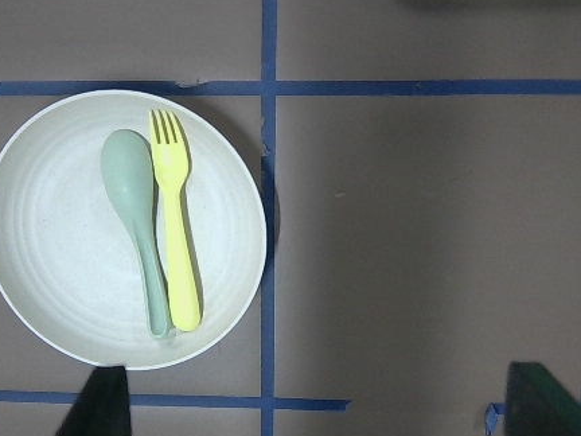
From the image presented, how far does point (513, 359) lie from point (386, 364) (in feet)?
0.302

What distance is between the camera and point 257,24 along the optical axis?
1.364 feet

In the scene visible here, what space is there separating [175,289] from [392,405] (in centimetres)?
18.6

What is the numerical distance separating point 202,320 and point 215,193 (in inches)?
3.69

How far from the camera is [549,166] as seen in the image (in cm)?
43.2

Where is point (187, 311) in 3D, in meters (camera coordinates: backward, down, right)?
(-0.444, 0.066, -0.073)

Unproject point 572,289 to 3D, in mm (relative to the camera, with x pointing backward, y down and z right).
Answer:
(-452, 51, 200)

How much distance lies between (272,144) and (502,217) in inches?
6.58

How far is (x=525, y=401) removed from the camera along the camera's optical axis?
13.4 cm

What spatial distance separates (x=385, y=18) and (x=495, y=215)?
15.4cm

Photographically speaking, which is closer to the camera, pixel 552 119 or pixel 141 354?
pixel 552 119

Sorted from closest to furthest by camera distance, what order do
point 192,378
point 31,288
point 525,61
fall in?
point 525,61 < point 31,288 < point 192,378

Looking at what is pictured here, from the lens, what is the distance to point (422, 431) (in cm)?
48.2

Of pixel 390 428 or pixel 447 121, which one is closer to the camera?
pixel 447 121

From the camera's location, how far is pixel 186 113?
408 millimetres

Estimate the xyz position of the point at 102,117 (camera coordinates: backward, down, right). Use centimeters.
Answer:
(-42.5, -6.8, -12.7)

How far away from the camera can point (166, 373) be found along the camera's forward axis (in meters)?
0.480

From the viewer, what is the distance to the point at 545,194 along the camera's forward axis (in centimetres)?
43.7

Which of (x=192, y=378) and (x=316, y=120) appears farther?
(x=192, y=378)

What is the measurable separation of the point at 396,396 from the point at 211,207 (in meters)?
0.199

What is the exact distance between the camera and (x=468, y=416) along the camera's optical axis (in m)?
0.478

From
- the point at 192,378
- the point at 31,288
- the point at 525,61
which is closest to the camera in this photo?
the point at 525,61

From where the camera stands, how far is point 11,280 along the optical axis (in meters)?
0.440
